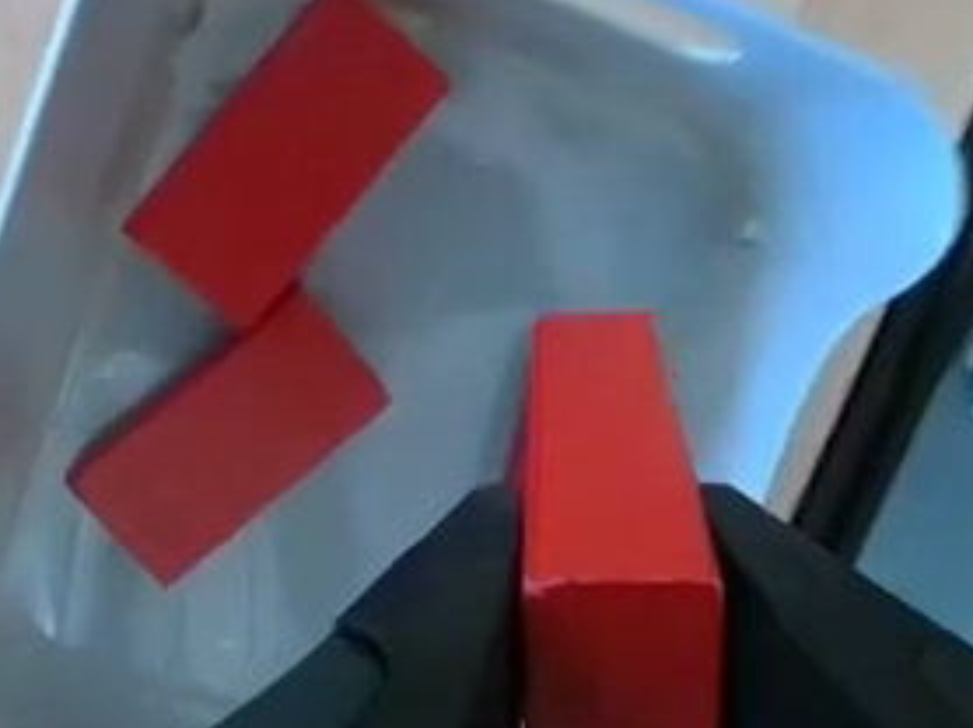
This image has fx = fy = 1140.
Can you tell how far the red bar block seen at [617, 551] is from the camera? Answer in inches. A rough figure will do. 3 in.
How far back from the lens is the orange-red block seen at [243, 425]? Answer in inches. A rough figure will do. 9 in.
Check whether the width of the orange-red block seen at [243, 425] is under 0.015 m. No.
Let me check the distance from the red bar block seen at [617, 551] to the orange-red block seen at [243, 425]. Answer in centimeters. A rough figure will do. 15 cm.
